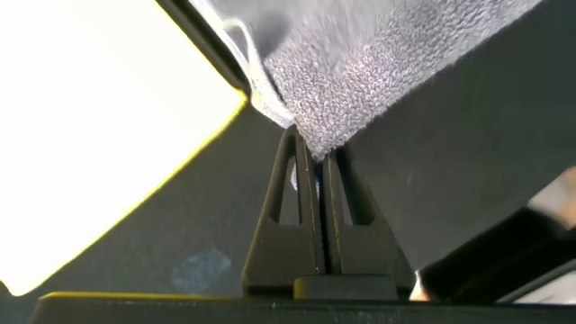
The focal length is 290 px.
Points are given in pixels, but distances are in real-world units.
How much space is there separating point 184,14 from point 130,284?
236 millimetres

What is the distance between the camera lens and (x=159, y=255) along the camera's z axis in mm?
253

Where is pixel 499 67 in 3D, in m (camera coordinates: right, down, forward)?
(0.146, -0.063, 0.194)

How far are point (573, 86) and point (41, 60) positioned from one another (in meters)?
0.366

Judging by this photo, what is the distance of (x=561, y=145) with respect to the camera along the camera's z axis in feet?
0.689

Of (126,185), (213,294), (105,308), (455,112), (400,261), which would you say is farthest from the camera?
(213,294)

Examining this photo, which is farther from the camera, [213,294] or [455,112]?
[213,294]

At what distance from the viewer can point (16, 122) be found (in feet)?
0.709

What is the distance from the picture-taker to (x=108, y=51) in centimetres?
19.9

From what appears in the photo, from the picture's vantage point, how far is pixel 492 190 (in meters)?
0.223

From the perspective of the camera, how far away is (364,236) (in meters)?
0.084

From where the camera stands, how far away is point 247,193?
0.756 feet

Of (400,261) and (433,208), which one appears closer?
(400,261)

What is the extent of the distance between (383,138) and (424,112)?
0.107 feet

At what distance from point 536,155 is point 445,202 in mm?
71

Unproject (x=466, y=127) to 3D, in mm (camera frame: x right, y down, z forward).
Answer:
(133, -24, 208)

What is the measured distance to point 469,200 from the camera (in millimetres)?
226

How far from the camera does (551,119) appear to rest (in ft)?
0.670

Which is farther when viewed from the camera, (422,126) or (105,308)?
(422,126)

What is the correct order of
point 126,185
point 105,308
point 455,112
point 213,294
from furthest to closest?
point 213,294
point 126,185
point 455,112
point 105,308

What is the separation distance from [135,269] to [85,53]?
0.598 feet

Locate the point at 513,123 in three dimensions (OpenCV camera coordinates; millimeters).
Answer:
(165, -27, 206)

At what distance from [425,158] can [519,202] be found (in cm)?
8.7
